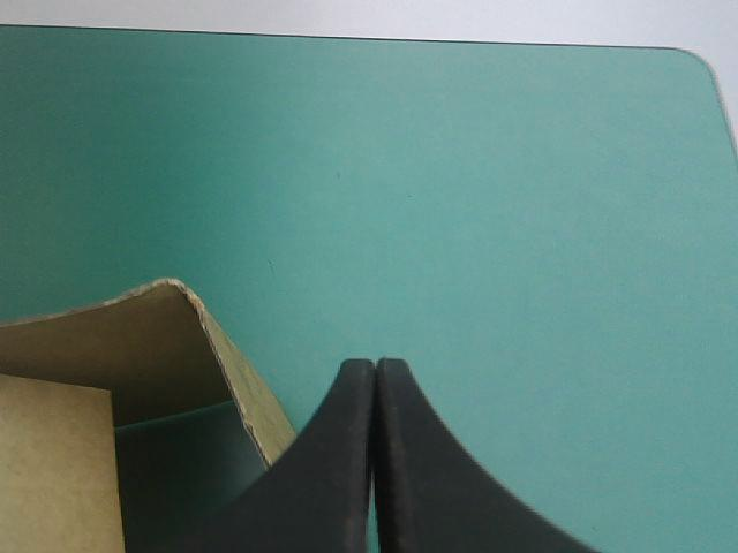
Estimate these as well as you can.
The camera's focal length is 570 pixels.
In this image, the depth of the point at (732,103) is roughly 46.0 centimetres.
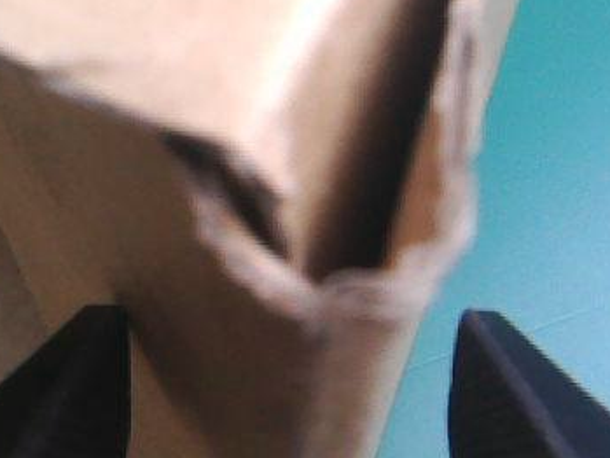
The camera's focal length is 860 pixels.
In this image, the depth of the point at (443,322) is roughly 23.9 centimetres.
